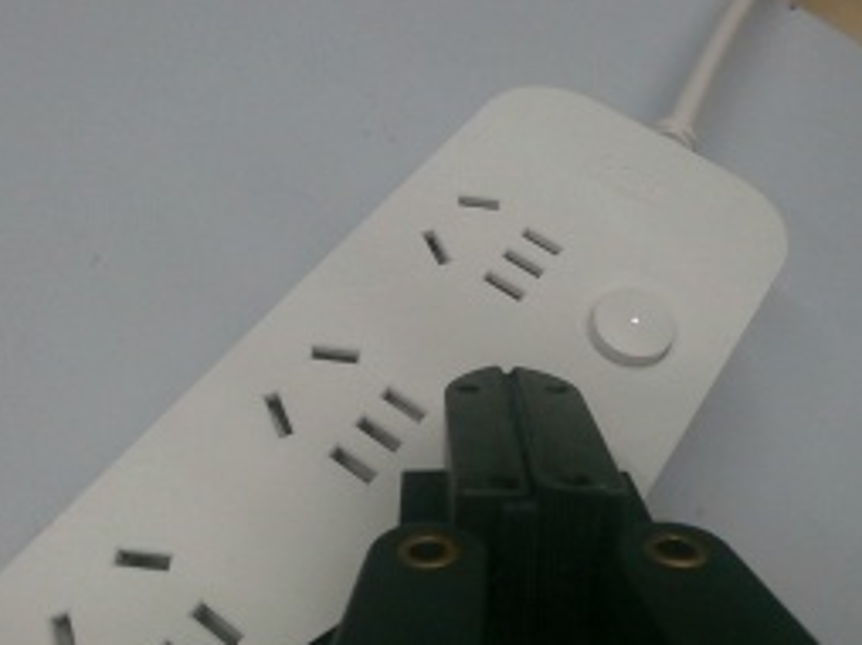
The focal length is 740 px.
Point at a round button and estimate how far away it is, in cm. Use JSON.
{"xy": [632, 320], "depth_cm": 12.5}
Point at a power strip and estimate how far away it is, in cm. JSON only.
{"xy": [565, 256], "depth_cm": 13.2}
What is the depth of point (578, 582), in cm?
7.5
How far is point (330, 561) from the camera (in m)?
0.104
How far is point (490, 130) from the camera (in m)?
0.147
